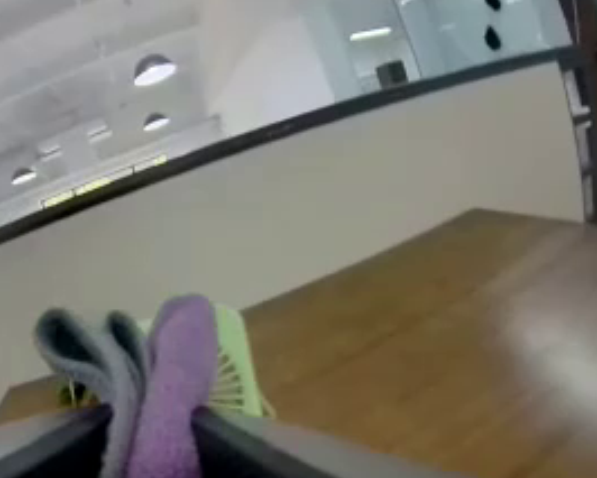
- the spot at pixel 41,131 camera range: 4.455 m
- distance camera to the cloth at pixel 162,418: 0.087 m
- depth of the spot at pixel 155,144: 5.406 m
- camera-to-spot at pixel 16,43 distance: 2.734 m
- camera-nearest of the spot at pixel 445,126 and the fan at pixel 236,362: the fan at pixel 236,362
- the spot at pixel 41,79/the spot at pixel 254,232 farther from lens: the spot at pixel 41,79
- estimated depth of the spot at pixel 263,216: 0.574 m
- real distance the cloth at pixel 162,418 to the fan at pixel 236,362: 0.153 m
